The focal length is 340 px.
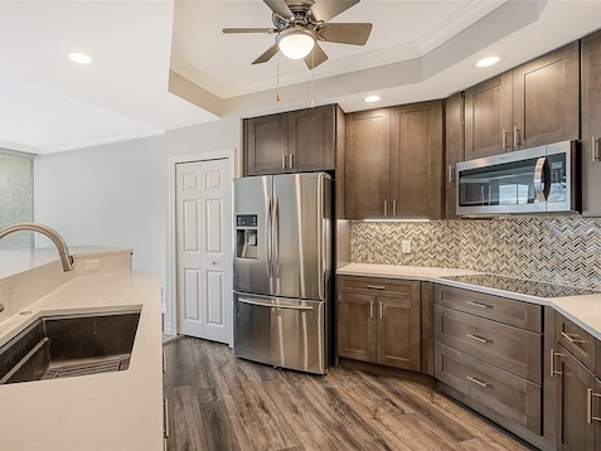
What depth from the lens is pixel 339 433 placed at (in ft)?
7.15

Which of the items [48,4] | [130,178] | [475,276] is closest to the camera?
[48,4]

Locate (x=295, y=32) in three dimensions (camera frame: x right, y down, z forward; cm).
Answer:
(-4, -101, 180)

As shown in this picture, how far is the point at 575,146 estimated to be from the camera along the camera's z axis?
2197mm

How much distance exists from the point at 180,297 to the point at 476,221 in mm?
3074

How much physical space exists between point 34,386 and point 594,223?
3067 millimetres

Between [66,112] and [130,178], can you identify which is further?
[130,178]

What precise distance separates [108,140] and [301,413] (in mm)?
4405

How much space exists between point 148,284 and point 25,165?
499 centimetres

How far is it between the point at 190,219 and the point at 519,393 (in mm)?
3154

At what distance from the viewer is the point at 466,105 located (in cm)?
286

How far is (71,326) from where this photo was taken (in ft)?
4.73

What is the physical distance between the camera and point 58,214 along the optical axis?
16.6ft

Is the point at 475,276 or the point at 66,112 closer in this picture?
the point at 475,276

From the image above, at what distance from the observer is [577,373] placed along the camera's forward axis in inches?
71.9

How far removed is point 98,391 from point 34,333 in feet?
2.68

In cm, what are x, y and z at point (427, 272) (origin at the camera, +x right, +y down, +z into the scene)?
(106, 40, 306)

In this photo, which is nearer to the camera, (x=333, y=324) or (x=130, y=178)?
(x=333, y=324)

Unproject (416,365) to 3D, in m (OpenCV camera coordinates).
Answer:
(0.91, 1.14, 2.90)

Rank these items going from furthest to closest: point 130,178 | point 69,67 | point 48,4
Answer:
point 130,178 → point 69,67 → point 48,4

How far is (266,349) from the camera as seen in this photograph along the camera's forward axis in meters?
3.09

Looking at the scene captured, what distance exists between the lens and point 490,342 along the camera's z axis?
2413mm

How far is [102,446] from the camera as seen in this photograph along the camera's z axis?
1.95ft
